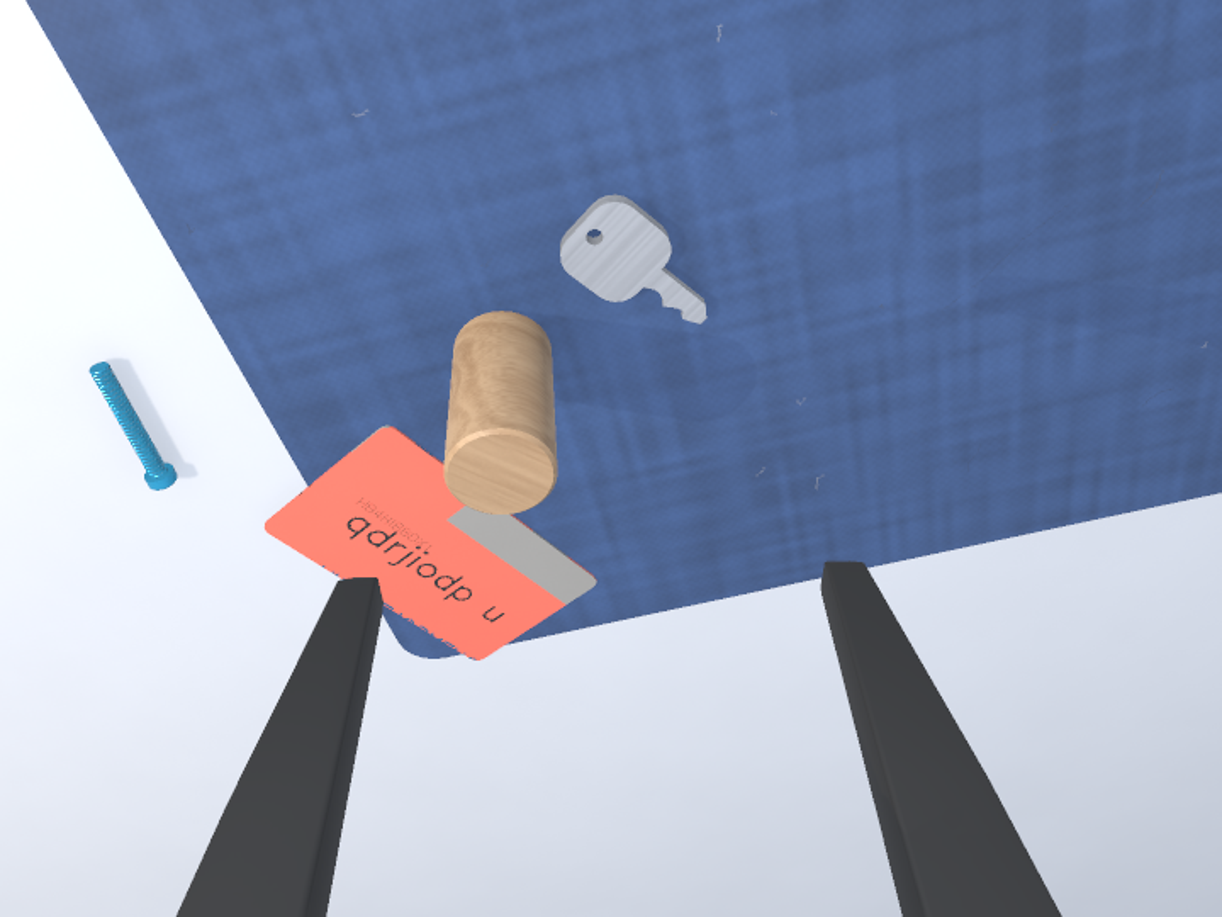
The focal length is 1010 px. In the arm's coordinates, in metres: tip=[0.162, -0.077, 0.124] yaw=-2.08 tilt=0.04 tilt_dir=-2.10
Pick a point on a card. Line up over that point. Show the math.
Card: at (428, 547)
Where the gripper would land: (570, 227)
Gap right in the picture ~ -0.046 m
Gap up in the picture ~ -0.100 m
Picture right, in the arm's axes = (cos(yaw), sin(yaw)) = (cos(-2.08), sin(-2.08)) = (-0.487, -0.873)
Picture up, in the arm's axes = (-sin(yaw), cos(yaw)) = (0.873, -0.487)
Move = gap right * picture right + gap up * picture up = -0.046 * (-0.487, -0.873) + (-0.100) * (0.873, -0.487) = (-0.065, 0.089) m
Goal = tip + move = (0.162, -0.077) + (-0.065, 0.089) = (0.097, 0.012) m
Distance to move = sqrt((-0.065)**2 + 0.089**2) = 0.110 m
Lined up before the move (within 0.02 m)? 0.110 >= 0.02, so no
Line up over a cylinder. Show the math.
Cylinder: at (501, 415)
Where the gripper would land: (570, 227)
Gap right in the picture ~ -0.017 m
Gap up in the picture ~ -0.021 m
Picture right, in the arm's axes = (cos(yaw), sin(yaw)) = (cos(-2.08), sin(-2.08)) = (-0.487, -0.873)
Picture up, in the arm's axes = (-sin(yaw), cos(yaw)) = (0.873, -0.487)
Move = gap right * picture right + gap up * picture up = -0.017 * (-0.487, -0.873) + (-0.021) * (0.873, -0.487) = (-0.010, 0.025) m
Goal = tip + move = (0.162, -0.077) + (-0.010, 0.025) = (0.152, -0.052) m
Distance to move = sqrt((-0.010)**2 + 0.025**2) = 0.027 m
Lined up before the move (within 0.02 m)? 0.027 >= 0.02, so no
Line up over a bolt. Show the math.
Bolt: at (133, 428)
Where the gripper would land: (570, 227)
Gap right in the picture ~ -0.113 m
Gap up in the picture ~ -0.047 m
Picture right, in the arm's axes = (cos(yaw), sin(yaw)) = (cos(-2.08), sin(-2.08)) = (-0.487, -0.873)
Picture up, in the arm's axes = (-sin(yaw), cos(yaw)) = (0.873, -0.487)
Move = gap right * picture right + gap up * picture up = -0.113 * (-0.487, -0.873) + (-0.047) * (0.873, -0.487) = (0.014, 0.122) m
Goal = tip + move = (0.162, -0.077) + (0.014, 0.122) = (0.176, 0.045) m
Distance to move = sqrt(0.014**2 + 0.122**2) = 0.123 m
Lined up before the move (within 0.02 m)? 0.123 >= 0.02, so no
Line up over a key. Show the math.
Key: at (625, 257)
Where the gripper would land: (570, 227)
Gap right in the picture ~ 0.013 m
Gap up in the picture ~ -0.007 m
Picture right, in the arm's axes = (cos(yaw), sin(yaw)) = (cos(-2.08), sin(-2.08)) = (-0.487, -0.873)
Picture up, in the arm's axes = (-sin(yaw), cos(yaw)) = (0.873, -0.487)
Move = gap right * picture right + gap up * picture up = 0.013 * (-0.487, -0.873) + (-0.007) * (0.873, -0.487) = (-0.012, -0.008) m
Goal = tip + move = (0.162, -0.077) + (-0.012, -0.008) = (0.150, -0.085) m
Distance to move = sqrt((-0.012)**2 + (-0.008)**2) = 0.014 m
Lined up before the move (within 0.02 m)? 0.014 < 0.02, so yes
